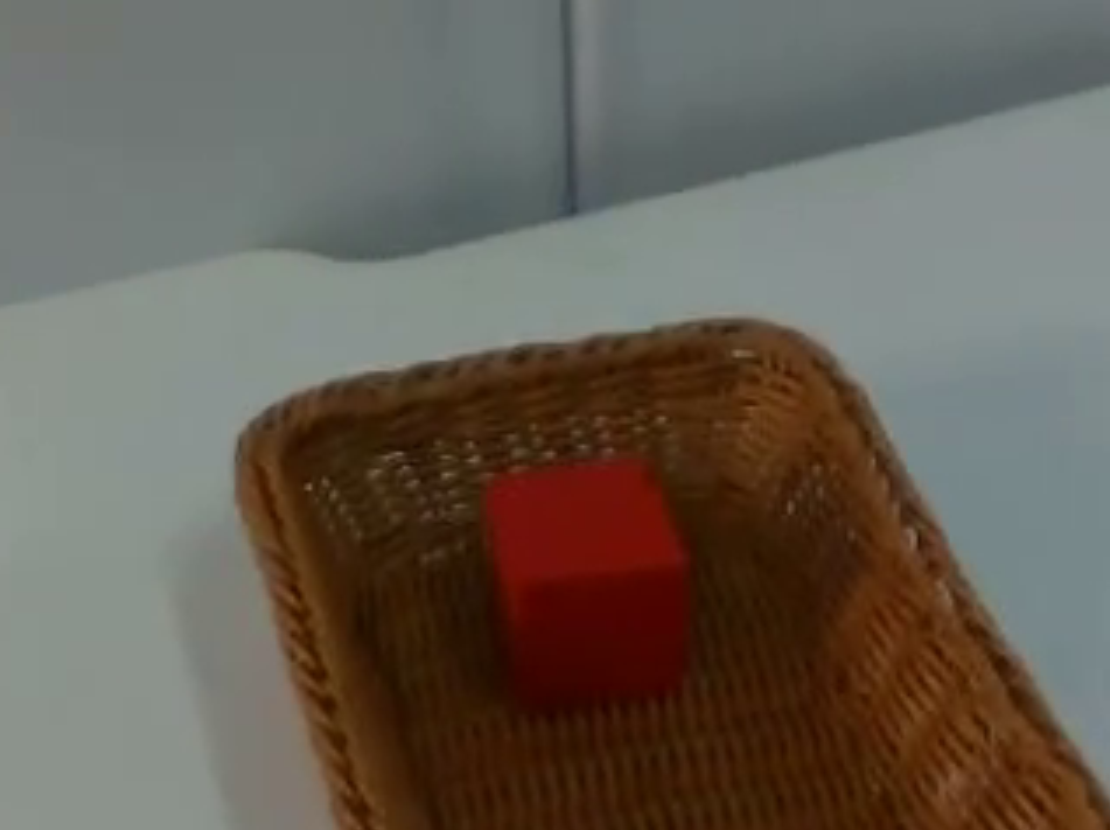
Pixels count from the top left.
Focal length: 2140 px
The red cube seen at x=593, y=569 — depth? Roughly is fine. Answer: I'd say 0.59 m.
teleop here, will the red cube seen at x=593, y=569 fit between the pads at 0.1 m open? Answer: yes
